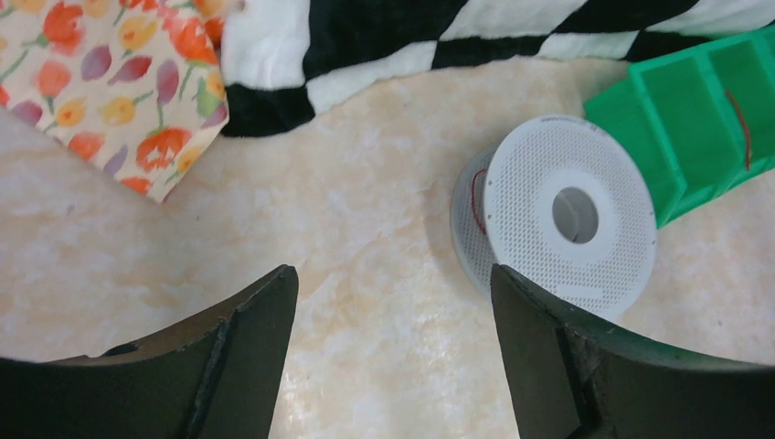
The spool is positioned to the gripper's right.
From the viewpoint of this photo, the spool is 392 mm away.
